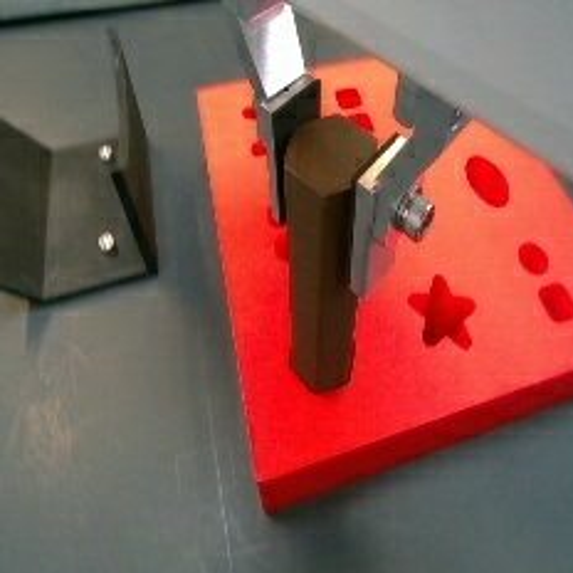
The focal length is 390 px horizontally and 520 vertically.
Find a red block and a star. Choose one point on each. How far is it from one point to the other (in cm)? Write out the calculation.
Red block: pixel (510, 307), depth ≈ 21.6 cm
Star: pixel (445, 314), depth ≈ 22.8 cm
Offset in the image plane ≈ 3.2 cm
Depth offset = 22.8 - 21.6 = 1.2 cm
Total distance = √(offset in the image plane² + depth offset²) = √(3.2² + 1.2²) = 3.4 cm
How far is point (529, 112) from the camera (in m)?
0.061
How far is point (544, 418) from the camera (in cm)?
24.2
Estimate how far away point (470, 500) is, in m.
0.220
